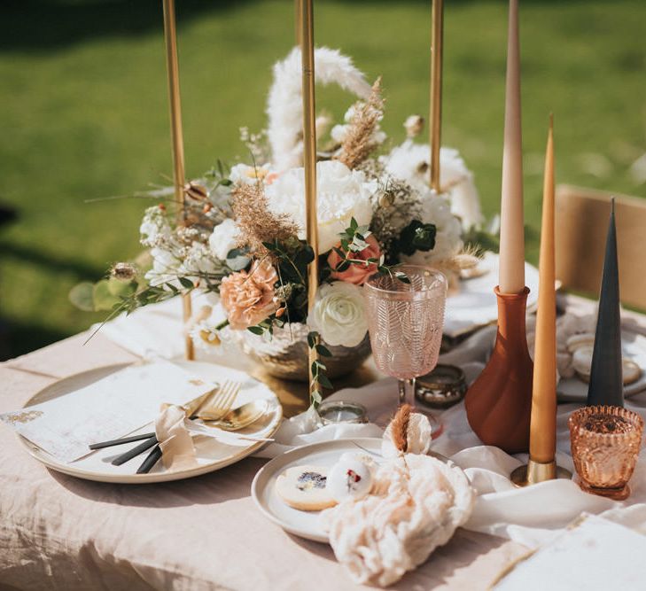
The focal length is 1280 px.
the etched drinking glass measured width	0.2 feet.
length of the terracotta vase	0.5 feet.
